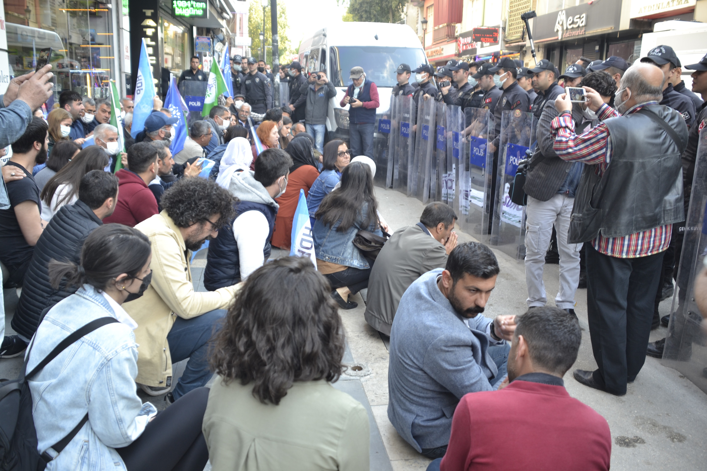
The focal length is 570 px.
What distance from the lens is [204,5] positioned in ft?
55.1

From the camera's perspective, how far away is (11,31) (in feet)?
24.3

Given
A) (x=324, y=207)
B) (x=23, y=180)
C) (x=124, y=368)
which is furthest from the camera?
(x=324, y=207)

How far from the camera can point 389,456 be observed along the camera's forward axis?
2.99 m

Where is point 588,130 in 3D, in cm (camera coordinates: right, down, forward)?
(152, -68, 368)

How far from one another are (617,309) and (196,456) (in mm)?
2617

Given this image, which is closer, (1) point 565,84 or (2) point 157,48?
(1) point 565,84

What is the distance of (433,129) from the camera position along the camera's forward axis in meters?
8.48

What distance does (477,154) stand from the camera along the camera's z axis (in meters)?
6.90

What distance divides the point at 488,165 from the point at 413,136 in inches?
117

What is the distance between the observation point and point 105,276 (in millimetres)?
2184

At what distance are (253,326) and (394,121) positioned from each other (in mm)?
8921

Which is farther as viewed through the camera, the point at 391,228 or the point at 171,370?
the point at 391,228

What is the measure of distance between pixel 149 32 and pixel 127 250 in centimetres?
1471

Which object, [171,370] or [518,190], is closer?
[171,370]

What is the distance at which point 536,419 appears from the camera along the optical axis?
1.73m

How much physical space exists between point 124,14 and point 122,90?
6.06 feet

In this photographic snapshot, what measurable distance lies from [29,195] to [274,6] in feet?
49.0

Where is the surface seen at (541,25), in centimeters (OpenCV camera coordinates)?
(753, -845, 2292)

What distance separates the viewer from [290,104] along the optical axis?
1310 centimetres

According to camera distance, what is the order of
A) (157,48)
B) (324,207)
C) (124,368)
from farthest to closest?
(157,48) > (324,207) > (124,368)

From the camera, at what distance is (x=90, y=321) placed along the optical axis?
6.62 feet

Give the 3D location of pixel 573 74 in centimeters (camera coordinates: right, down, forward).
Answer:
(203, -149, 526)
